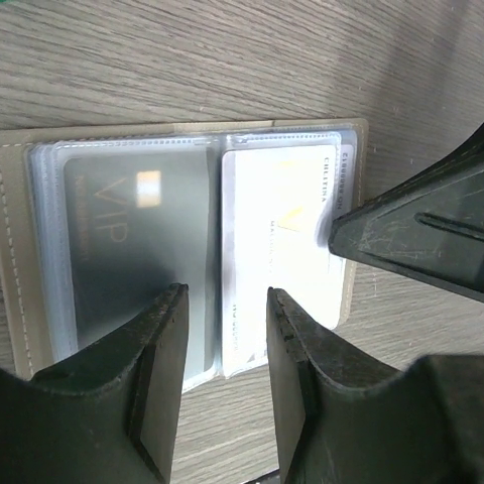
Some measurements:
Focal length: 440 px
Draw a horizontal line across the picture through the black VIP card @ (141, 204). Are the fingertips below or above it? below
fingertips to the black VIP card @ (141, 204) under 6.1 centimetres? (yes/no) yes
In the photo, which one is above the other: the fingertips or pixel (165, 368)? the fingertips
